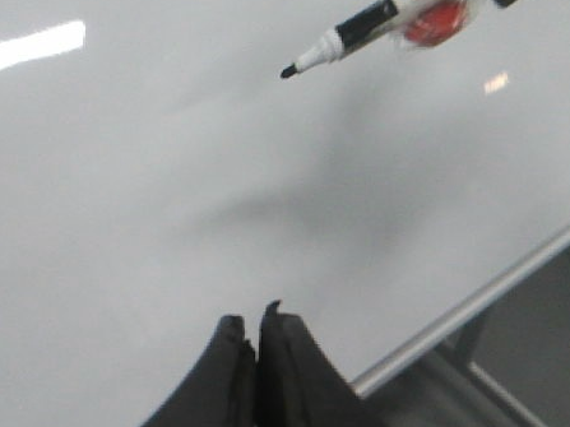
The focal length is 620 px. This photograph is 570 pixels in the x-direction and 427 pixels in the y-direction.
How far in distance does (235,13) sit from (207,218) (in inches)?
4.88

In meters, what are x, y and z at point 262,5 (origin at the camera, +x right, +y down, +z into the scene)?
(-0.014, -0.127, 0.385)

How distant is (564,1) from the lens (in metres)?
0.536

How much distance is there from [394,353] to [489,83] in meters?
0.221

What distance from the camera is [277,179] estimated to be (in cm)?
40.2

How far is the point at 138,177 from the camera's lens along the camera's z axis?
34.8 cm

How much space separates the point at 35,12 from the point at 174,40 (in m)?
0.076

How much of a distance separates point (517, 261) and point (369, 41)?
332mm

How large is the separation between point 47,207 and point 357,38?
0.579 feet

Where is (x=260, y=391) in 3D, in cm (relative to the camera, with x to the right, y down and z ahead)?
(-0.4, 3.2, 11.3)

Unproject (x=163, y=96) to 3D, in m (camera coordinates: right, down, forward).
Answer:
(-0.069, -0.067, 0.353)

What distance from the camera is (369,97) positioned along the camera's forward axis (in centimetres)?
43.4

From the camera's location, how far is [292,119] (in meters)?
0.404

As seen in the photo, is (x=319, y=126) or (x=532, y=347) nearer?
(x=319, y=126)

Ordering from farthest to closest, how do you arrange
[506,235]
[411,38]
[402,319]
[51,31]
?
1. [506,235]
2. [402,319]
3. [51,31]
4. [411,38]

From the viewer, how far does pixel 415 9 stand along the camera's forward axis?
28.1 cm

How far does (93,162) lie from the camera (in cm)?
33.3

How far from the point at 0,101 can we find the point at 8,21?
0.127ft

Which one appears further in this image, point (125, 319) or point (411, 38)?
point (125, 319)

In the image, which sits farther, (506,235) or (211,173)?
(506,235)

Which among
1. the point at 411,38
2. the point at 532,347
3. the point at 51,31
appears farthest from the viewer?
the point at 532,347

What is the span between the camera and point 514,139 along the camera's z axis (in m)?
0.521

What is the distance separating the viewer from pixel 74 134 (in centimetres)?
32.6
